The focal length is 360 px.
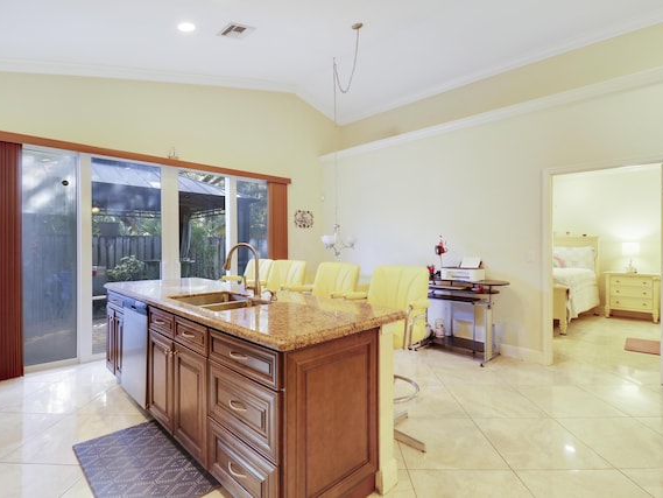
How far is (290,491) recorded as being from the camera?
1.41 metres

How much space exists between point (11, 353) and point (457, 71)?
5.89 metres

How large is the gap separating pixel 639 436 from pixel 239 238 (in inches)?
184

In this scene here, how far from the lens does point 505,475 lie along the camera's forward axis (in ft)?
6.59

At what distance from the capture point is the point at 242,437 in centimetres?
158

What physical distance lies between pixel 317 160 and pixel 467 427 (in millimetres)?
4684

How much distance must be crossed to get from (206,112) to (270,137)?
3.39 feet

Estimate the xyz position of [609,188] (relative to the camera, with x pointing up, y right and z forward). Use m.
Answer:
(1.13, 5.18, 6.77)

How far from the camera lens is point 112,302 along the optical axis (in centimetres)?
302

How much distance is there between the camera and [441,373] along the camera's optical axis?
362 centimetres

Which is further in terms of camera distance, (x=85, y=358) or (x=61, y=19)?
(x=85, y=358)

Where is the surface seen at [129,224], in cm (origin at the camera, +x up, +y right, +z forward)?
(29, -241, 421)

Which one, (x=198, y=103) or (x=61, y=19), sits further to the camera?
(x=198, y=103)

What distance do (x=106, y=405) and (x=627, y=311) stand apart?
7.54 metres

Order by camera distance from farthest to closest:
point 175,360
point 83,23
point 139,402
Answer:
1. point 83,23
2. point 139,402
3. point 175,360

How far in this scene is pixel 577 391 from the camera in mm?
3180

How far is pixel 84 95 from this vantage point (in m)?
3.78

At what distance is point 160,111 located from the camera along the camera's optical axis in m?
4.35

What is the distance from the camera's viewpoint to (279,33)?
3794 millimetres

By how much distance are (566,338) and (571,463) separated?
3352mm

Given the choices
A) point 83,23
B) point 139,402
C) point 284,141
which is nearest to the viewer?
point 139,402

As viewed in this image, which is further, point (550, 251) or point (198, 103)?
point (198, 103)

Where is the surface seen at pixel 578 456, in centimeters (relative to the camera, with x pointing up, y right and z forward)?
(-125, 149, 219)
